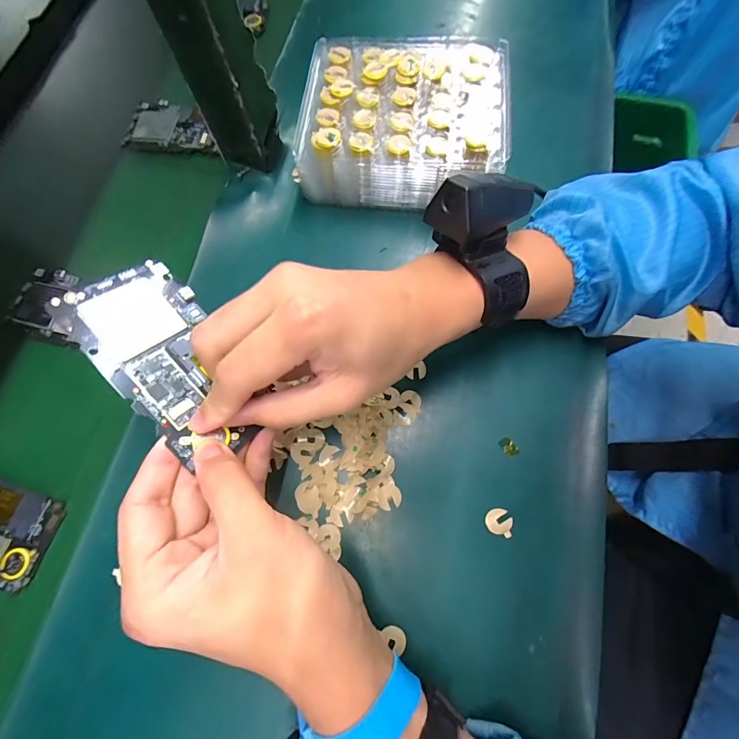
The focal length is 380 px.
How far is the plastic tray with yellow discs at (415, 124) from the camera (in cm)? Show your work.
Edges: (297, 122), (511, 122)
Actual size ≈ 20.1 cm
Size in pixels = 511 - 297 = 214 px
Depth = focal length * actual size / size in pixels = 380 * 20.1 / 214 = 35.7 cm
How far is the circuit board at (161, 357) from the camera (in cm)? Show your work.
Edges: (107, 277), (193, 469)
Actual size ≈ 12.2 cm
Size in pixels = sqrt((193 - 107)^2 + (469 - 277)^2) = 210 px
Depth = focal length * actual size / size in pixels = 380 * 12.2 / 210 = 22.1 cm
